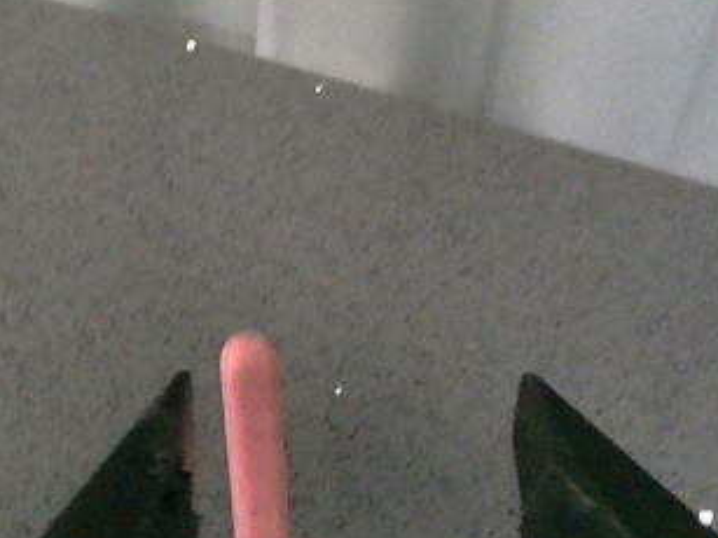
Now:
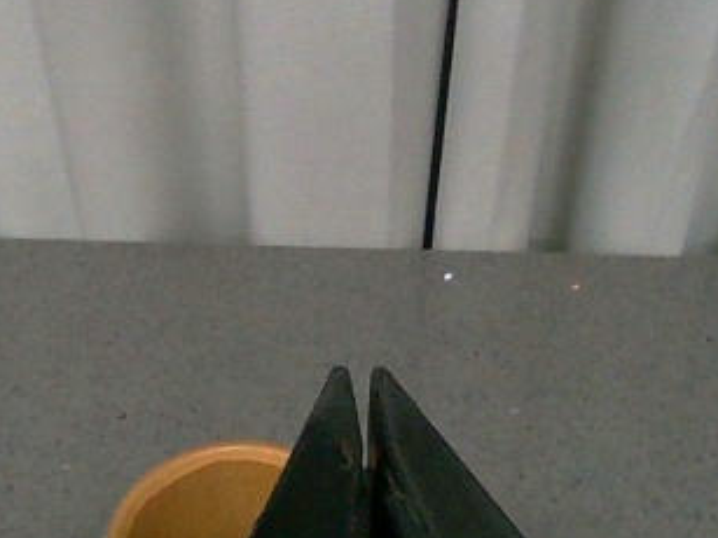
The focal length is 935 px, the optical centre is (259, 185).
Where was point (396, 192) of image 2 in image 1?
out of view
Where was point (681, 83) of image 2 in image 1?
out of view
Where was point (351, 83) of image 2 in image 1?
out of view
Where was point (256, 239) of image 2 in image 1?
out of view
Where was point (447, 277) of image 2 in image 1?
out of view
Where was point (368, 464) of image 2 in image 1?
on the gripper
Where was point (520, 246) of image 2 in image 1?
out of view
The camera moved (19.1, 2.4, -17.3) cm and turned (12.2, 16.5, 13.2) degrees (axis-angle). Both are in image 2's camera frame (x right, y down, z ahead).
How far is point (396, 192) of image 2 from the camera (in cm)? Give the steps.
Match in image 1: out of view, so can't triangulate
Depth by eye: about 61.9 cm
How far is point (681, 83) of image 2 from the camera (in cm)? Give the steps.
Match in image 1: out of view, so can't triangulate
Depth by eye: about 57.1 cm
